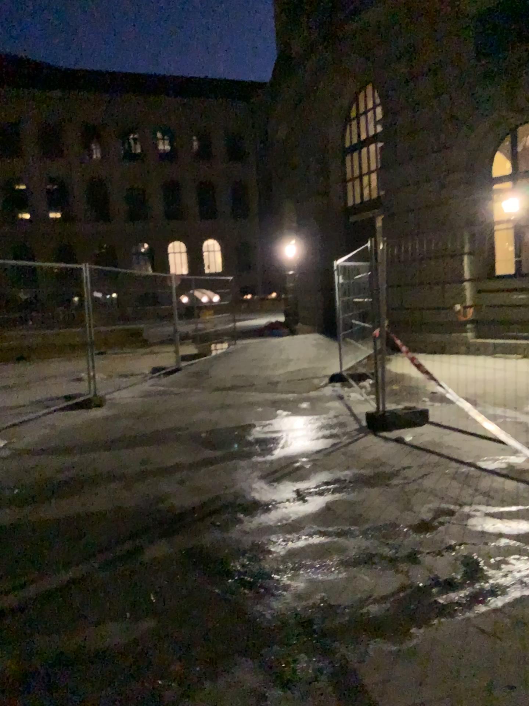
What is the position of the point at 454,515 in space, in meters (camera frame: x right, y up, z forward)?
(1.17, -1.05, 3.61)

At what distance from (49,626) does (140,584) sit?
1.58 ft

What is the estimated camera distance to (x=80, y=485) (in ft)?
14.7

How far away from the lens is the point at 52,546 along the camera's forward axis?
11.2 ft

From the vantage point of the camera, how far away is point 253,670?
7.36 ft

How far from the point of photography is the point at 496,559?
303 cm

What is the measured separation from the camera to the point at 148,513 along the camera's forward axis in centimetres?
389

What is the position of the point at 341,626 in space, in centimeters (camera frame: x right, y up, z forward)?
(33, -119, 250)

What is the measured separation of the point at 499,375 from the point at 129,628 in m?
3.51

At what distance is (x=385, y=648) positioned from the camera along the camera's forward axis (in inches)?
91.9

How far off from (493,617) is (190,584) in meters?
1.40

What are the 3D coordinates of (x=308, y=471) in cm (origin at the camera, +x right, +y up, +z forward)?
(35, -99, 460)

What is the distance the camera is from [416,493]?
400 centimetres

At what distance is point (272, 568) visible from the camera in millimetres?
3051

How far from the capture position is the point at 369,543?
3.29m
